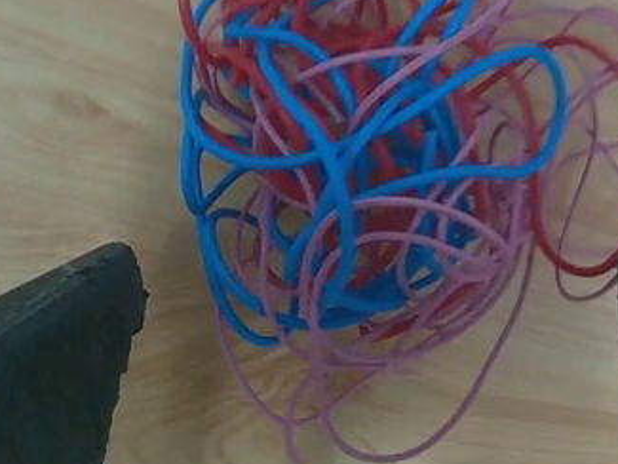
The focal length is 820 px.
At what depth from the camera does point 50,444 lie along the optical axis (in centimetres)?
11.4

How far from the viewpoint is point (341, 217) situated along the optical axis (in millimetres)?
140

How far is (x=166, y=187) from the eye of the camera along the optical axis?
166mm

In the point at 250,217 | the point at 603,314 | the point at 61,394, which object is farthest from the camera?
the point at 603,314

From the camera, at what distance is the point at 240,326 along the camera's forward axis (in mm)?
164

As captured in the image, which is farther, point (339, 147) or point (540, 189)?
point (540, 189)

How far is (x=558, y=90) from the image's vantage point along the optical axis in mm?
169

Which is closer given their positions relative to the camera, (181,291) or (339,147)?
(339,147)

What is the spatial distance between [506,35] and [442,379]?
77 mm

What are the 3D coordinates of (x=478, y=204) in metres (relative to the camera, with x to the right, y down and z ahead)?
(0.033, -0.005, 0.155)

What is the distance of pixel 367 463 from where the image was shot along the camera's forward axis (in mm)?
178

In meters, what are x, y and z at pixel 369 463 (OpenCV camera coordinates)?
(0.014, 0.049, 0.178)

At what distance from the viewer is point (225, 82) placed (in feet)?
0.510

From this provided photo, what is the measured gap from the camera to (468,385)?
0.179 meters

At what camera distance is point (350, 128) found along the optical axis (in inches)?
5.69

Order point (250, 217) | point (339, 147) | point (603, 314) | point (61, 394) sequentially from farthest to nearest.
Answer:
point (603, 314) → point (250, 217) → point (339, 147) → point (61, 394)

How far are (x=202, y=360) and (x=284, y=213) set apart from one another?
3.5 cm

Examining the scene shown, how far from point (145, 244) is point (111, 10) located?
0.046 m

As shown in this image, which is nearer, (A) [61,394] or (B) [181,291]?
(A) [61,394]

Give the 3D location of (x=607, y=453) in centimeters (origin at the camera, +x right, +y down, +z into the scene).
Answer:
(6.9, 5.1, 18.6)

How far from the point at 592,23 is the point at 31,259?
0.128 metres

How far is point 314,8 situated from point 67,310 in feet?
0.243

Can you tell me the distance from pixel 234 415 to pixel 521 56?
94 millimetres
